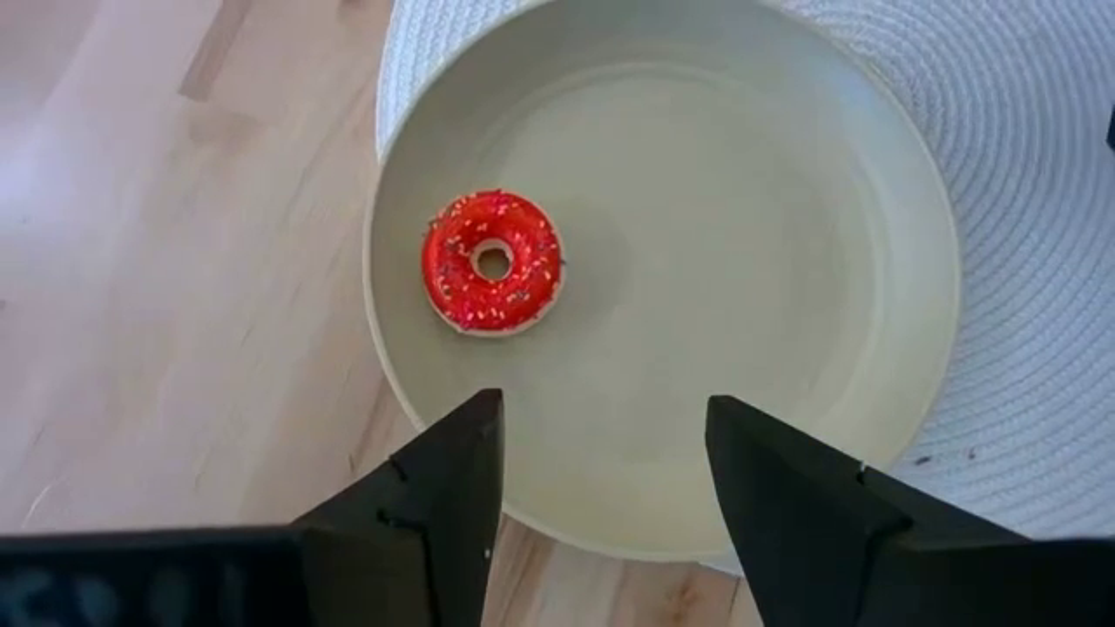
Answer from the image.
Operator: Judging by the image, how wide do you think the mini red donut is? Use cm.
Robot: 4.6
